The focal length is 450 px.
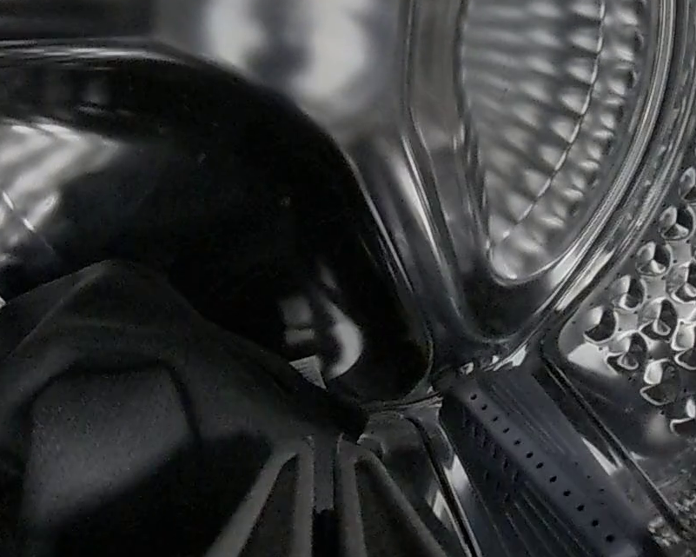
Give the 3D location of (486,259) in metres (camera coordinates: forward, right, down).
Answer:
(0.259, 0.081, -0.010)

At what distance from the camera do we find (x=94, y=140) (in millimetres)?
188

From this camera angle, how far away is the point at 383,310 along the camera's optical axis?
0.263m

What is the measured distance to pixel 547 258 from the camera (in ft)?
0.887

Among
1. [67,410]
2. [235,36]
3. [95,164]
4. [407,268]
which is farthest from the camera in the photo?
[407,268]

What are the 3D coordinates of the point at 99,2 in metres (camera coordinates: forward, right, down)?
(0.149, -0.104, -0.113)

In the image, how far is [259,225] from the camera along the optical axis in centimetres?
22.9

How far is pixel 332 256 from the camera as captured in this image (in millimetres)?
242

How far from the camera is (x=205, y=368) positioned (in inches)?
5.26

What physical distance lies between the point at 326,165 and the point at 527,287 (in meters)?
0.154

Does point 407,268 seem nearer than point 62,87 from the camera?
No

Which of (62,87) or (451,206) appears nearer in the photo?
(62,87)

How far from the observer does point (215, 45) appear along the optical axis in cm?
16.0

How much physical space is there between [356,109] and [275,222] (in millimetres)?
75

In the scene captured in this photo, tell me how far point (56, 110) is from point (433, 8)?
0.179 metres

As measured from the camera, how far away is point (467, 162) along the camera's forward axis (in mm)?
216

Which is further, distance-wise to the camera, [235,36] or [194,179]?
[194,179]

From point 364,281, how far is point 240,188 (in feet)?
0.279

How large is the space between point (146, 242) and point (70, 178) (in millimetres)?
51

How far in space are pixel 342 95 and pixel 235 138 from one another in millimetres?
54

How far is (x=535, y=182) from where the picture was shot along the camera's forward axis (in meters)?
0.249

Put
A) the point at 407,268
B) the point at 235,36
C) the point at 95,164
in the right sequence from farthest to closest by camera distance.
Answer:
the point at 407,268 → the point at 95,164 → the point at 235,36

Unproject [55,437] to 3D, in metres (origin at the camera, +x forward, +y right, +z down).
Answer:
(0.097, -0.071, 0.042)
